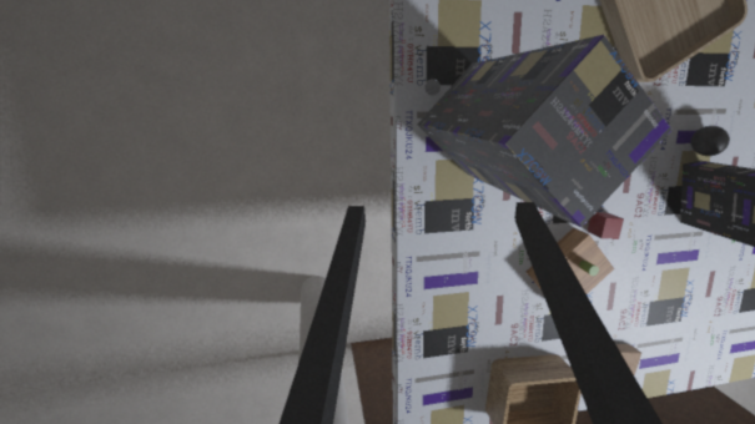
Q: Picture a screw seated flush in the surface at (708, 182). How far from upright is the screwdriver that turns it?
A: ~90°
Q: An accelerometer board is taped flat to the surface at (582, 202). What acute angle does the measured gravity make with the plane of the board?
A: ~90°
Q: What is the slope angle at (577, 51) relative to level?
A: ~90°
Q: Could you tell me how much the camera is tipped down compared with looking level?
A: ~72°
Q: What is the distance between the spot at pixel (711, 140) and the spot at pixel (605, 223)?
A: ~18cm
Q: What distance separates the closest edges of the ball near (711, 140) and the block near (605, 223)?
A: ~14cm
